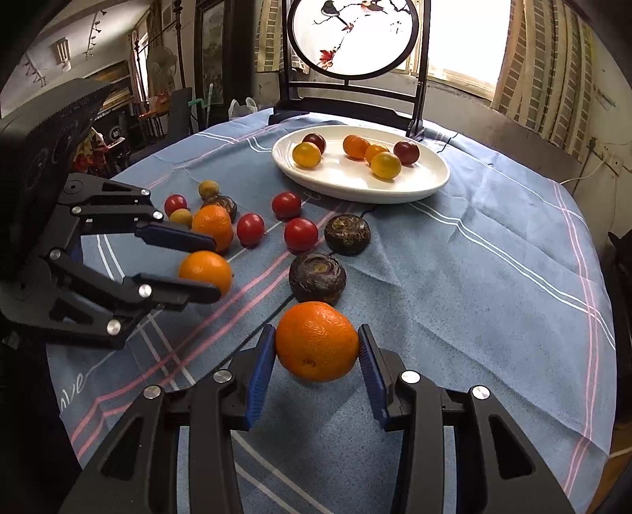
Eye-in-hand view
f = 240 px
How much distance lies between the blue cloth at (479, 280) and the bigger orange at (316, 343), point to point?
18.2 centimeters.
How broad is the bigger orange at (316, 343)?
4.2 centimeters.
Which is closest to the camera between the bigger orange at (316, 343) and the blue cloth?
The bigger orange.
